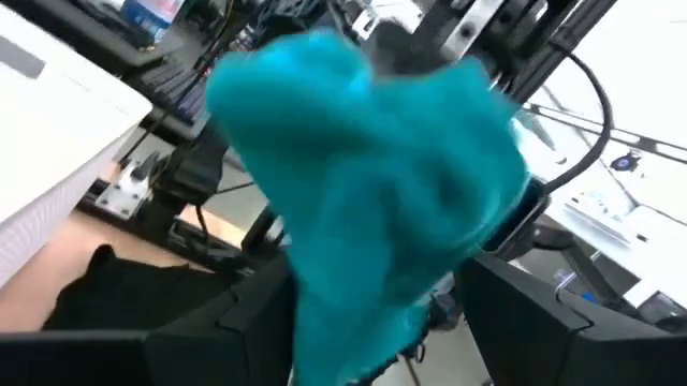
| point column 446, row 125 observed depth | 0.074 m |
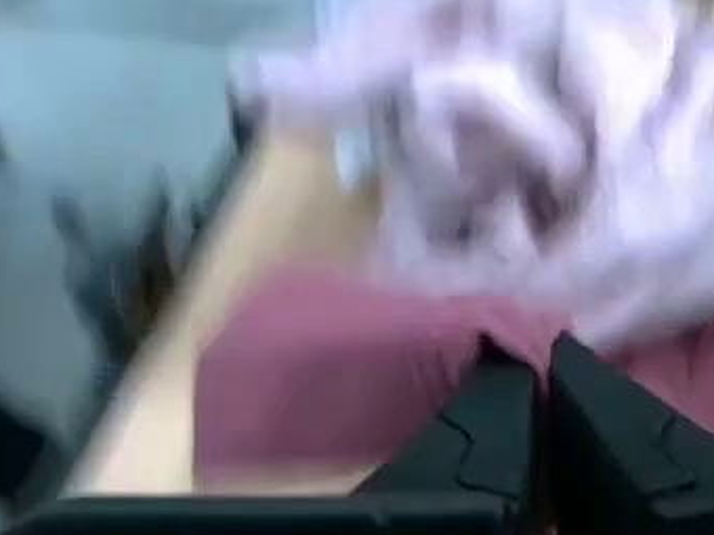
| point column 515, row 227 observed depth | 0.285 m |
